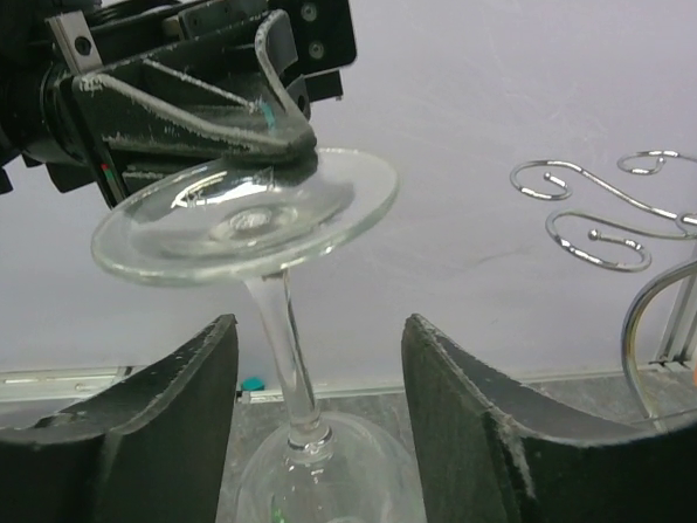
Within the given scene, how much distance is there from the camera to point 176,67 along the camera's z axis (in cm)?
17.7

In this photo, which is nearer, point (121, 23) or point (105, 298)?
point (121, 23)

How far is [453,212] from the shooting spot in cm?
64.5

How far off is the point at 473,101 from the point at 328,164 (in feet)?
1.67

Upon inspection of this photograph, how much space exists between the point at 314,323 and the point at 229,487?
24.1cm

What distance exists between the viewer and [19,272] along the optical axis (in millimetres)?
598

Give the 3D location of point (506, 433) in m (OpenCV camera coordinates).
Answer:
(0.021, 0.023, 0.067)

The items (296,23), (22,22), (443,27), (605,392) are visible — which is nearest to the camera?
(22,22)

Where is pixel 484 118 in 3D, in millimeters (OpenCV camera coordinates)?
(159, -168, 603)

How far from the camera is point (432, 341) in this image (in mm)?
117

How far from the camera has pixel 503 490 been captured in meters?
0.07

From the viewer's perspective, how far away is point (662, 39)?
593 mm

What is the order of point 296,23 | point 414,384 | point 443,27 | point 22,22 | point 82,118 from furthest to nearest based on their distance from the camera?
point 443,27, point 296,23, point 22,22, point 82,118, point 414,384

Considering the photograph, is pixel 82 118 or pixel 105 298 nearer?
pixel 82 118

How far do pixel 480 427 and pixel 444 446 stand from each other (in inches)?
0.92

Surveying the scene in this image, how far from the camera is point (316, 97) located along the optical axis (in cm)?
27.3

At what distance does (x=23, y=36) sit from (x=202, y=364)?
199 mm

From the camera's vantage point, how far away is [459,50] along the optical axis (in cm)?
56.7

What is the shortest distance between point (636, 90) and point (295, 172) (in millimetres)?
625

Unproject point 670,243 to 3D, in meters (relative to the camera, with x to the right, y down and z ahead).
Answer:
(0.439, -0.024, 0.707)

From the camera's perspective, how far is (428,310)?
0.70 metres

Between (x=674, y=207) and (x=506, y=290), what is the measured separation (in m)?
0.24

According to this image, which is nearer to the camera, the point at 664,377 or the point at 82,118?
the point at 82,118
